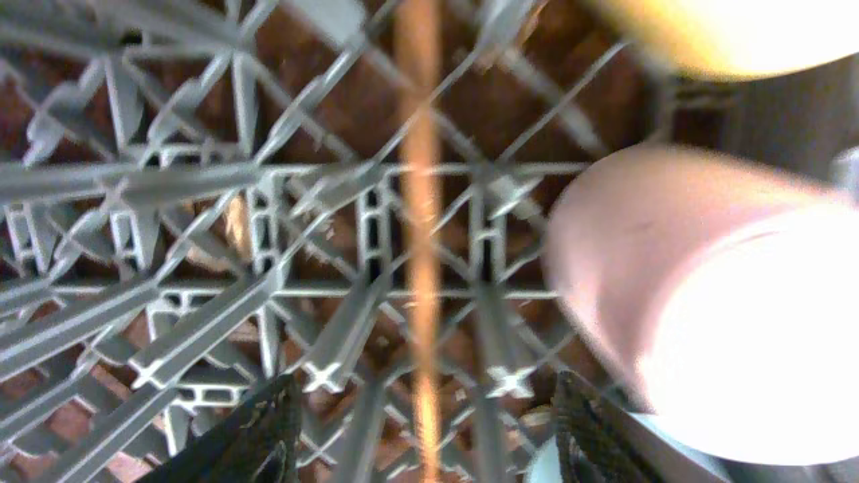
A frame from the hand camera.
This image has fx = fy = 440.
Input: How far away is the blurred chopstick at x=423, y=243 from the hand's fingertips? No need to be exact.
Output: 10 centimeters.
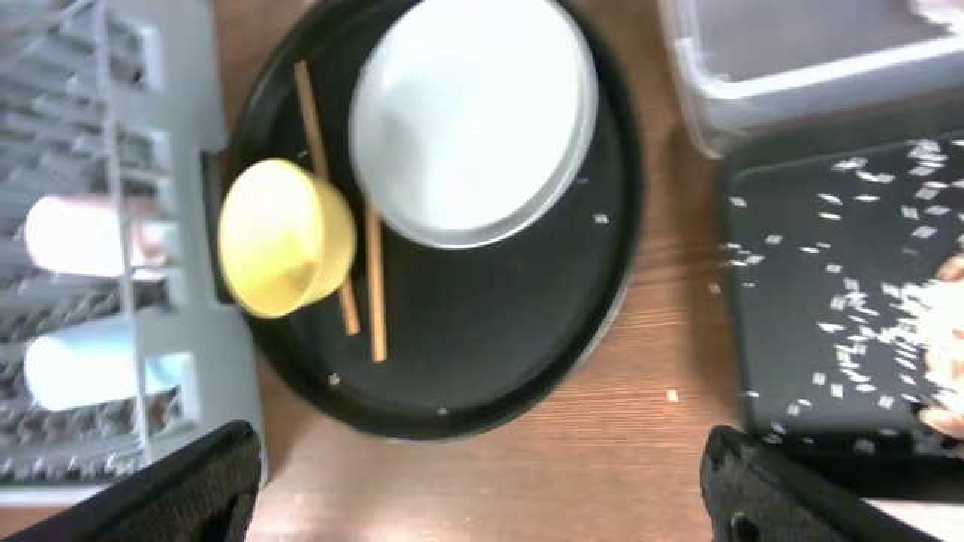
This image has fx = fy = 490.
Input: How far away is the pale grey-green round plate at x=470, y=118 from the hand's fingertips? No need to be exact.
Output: 30 centimeters.
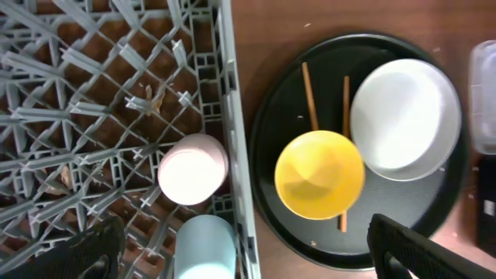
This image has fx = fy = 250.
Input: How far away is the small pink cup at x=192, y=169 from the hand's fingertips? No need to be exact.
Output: 15 centimeters.
